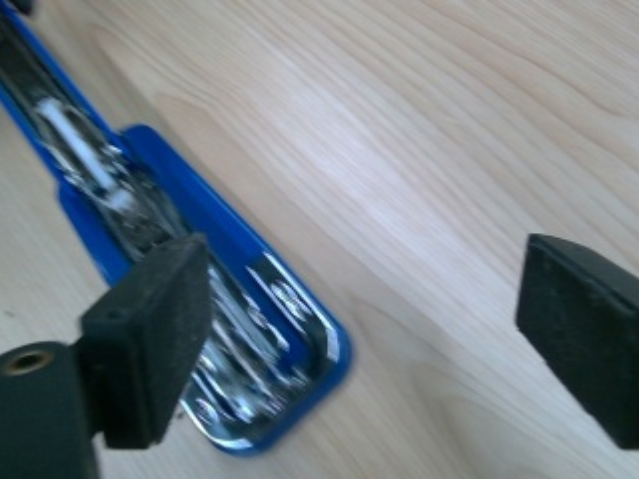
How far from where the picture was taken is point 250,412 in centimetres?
14.4

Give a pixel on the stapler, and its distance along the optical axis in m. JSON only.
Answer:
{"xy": [276, 340], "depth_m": 0.149}

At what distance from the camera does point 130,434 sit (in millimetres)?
68

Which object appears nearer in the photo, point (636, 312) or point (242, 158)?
point (636, 312)

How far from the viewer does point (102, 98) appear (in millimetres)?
202

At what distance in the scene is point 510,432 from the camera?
140 mm

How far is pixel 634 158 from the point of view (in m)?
0.164

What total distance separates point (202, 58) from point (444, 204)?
0.130m

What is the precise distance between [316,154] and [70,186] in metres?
0.091

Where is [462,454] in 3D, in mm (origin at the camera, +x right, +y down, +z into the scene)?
(47, 70, 140)

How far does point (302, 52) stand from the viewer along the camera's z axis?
0.198m

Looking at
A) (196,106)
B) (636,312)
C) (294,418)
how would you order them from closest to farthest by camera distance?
(636,312)
(294,418)
(196,106)

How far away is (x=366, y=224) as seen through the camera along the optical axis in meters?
0.169

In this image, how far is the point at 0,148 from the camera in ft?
0.657

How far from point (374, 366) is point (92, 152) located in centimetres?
12.5

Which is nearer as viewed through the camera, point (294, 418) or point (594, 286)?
point (594, 286)

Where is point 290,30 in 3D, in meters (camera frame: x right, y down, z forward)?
(-0.013, -0.098, 0.203)

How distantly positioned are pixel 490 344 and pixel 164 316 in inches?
4.61
